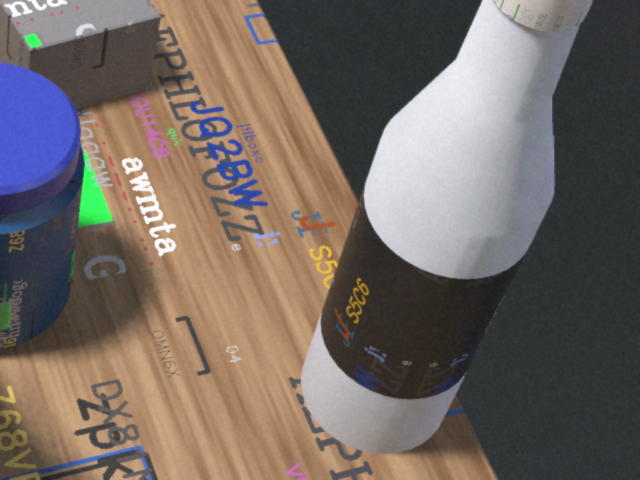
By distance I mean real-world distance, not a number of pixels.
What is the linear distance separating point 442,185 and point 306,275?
169 mm

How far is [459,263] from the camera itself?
0.49m

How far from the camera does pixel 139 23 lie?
639 millimetres

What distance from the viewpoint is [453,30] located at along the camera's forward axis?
166.8cm

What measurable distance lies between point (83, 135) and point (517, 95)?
262 mm

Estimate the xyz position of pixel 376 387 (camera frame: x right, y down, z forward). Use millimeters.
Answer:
(21, 54, 550)

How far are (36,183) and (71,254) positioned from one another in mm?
61

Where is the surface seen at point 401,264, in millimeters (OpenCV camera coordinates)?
(27, 8, 498)

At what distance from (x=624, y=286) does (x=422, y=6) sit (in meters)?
0.41

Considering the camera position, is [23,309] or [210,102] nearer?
[23,309]

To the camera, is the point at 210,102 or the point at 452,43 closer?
the point at 210,102

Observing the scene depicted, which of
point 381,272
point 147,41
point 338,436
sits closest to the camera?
point 381,272

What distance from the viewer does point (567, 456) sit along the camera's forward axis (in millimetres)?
1346

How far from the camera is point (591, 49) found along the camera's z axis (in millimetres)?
1694

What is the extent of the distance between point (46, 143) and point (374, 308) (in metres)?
0.13

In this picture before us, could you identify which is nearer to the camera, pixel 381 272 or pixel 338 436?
pixel 381 272

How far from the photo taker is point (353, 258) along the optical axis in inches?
20.54

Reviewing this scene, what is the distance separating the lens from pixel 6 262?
0.53 m

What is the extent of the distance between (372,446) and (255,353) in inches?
2.41

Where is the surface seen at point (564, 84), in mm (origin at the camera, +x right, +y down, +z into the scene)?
(268, -171, 1649)

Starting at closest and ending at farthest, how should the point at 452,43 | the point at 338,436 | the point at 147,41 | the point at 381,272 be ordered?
the point at 381,272 → the point at 338,436 → the point at 147,41 → the point at 452,43

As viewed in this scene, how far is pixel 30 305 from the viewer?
1.831 ft

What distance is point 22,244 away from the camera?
1.724 ft
